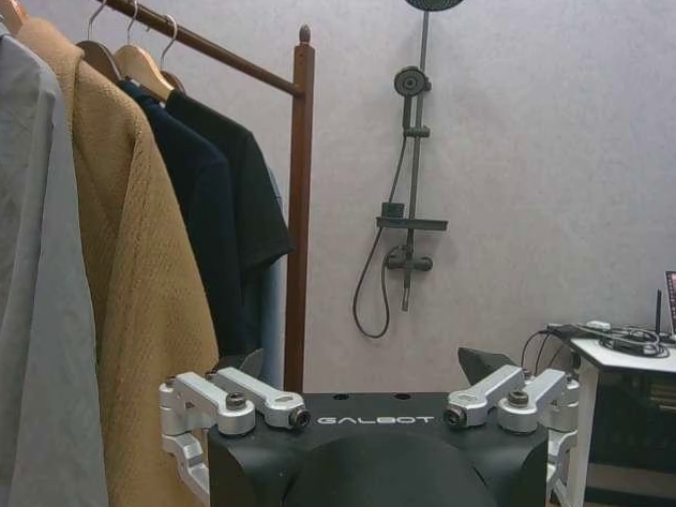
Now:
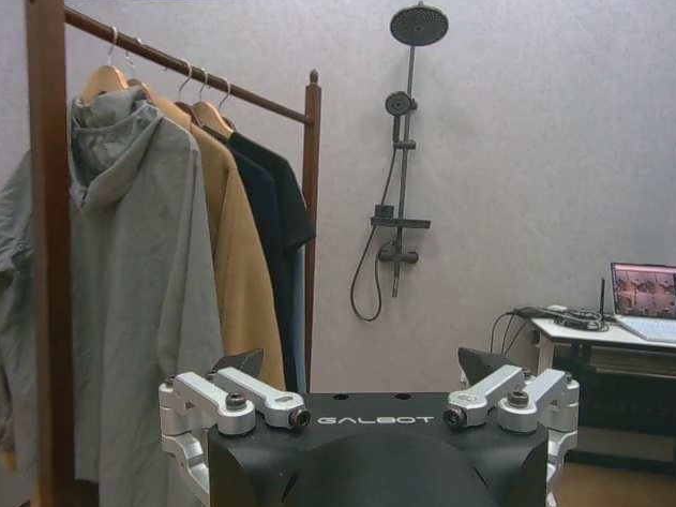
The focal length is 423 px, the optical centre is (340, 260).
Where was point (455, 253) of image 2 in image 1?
[476, 259]
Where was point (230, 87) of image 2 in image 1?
[177, 29]
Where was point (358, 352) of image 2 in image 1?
[362, 373]
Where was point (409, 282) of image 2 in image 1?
[422, 293]
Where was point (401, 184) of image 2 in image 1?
[412, 179]
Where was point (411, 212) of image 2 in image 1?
[424, 211]
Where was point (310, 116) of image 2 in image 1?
[299, 85]
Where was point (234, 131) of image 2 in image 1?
[175, 89]
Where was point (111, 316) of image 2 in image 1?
out of view
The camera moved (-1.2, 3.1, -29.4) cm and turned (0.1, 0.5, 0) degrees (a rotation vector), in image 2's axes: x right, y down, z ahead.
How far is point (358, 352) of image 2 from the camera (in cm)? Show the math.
In image 1: (362, 373)
Lens distortion: small
With the camera's turn undone = (362, 373) rotated by (-0.1, -0.5, 0) degrees = (358, 374)
Shift in y = 374 - 352 = 22 px
Pixels from centre = 374 - 260 = 114 px
Depth = (focal length · move down - pixels from centre · move ahead) / shift = (423 · 3.1 - 114 · (-29.4)) / 22 = (1311.3 - (-3351.6)) / 22 = 4662.9 / 22 = 211.9 cm
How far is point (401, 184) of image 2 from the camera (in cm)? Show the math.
In image 1: (412, 179)
Lens distortion: small
With the camera's turn undone = (412, 179) rotated by (-0.1, -0.5, 0) degrees = (408, 180)
Shift in x = 408 - 401 = 7 px, too small to triangulate
Depth ≈ 199.5 cm
